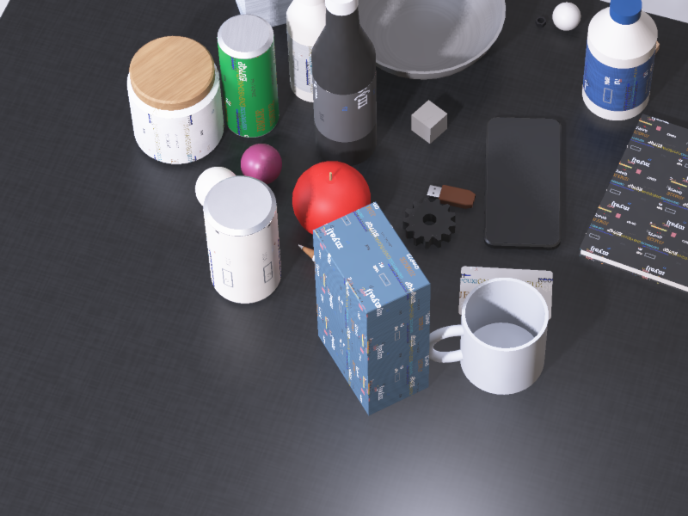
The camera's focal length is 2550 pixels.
How far off is pixel column 664, row 493 from whoever took this picture? Give it in meters.
~2.27 m.

How far off is pixel column 171, row 19 from whoever took this picture? Give it in meters.
~2.58 m.

How far off is the USB stick @ column 452, row 196 from whoever took this picture? Give it in meters.
~2.44 m.

How far off is the ball @ column 566, row 16 from whoever took this picture? Give it in meters.
~2.54 m.

How far off is the box @ column 372, row 307 from whoever took this picture? Give it in meters.
~2.18 m.

